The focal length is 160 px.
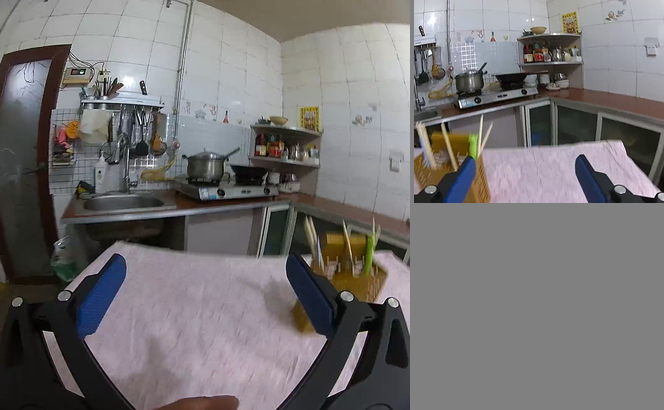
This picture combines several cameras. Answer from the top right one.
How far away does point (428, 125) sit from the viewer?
0.963 meters

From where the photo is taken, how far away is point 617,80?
1.534m

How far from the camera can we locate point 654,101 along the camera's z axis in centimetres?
119.2

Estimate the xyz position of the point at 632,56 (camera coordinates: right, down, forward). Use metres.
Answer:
(0.908, -0.445, 1.349)

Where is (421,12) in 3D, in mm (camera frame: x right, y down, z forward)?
(-1149, -947, 1145)

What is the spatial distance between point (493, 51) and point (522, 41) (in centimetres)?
39.2

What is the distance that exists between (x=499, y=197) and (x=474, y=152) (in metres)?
0.141

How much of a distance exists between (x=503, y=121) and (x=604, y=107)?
2.630 ft

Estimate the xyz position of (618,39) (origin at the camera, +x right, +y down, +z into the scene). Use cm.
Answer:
(81.1, -62.6, 142.6)

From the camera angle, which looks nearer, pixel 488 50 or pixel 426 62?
pixel 426 62

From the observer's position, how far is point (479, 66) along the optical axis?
164.5cm

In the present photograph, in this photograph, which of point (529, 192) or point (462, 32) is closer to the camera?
point (529, 192)

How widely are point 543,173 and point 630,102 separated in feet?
3.490

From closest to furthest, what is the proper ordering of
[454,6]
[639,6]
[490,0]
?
1. [639,6]
2. [454,6]
3. [490,0]

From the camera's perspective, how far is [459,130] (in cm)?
107.6

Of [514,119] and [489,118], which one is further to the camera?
[514,119]

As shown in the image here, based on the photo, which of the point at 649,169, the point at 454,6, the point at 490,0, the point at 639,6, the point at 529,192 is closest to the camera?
the point at 529,192

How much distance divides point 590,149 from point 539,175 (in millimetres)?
221

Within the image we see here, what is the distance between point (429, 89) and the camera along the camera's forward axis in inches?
51.09

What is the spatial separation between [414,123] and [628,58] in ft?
6.155

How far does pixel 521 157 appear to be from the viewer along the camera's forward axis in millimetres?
516

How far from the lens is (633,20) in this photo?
123.8cm

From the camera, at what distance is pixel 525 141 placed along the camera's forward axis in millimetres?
1421
